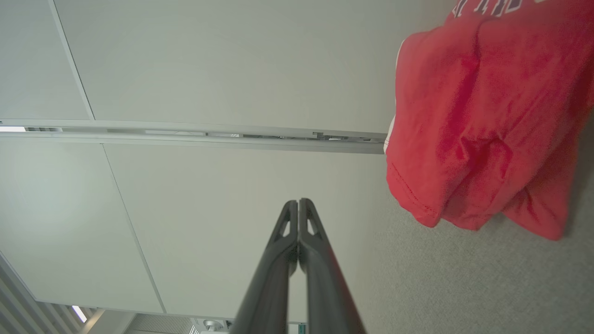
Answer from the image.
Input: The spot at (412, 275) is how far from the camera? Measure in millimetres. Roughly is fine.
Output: Roughly 295 millimetres
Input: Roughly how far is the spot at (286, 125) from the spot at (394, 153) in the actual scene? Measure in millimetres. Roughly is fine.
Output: Roughly 567 millimetres
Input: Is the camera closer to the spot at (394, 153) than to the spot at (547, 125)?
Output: No
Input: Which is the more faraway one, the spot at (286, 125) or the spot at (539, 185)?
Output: The spot at (286, 125)
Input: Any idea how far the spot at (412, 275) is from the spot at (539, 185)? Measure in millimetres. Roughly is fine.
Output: Roughly 200 millimetres
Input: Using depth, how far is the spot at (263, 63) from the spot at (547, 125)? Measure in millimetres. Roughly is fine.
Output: Roughly 689 millimetres
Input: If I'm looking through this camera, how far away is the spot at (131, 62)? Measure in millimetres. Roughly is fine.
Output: Roughly 684 millimetres
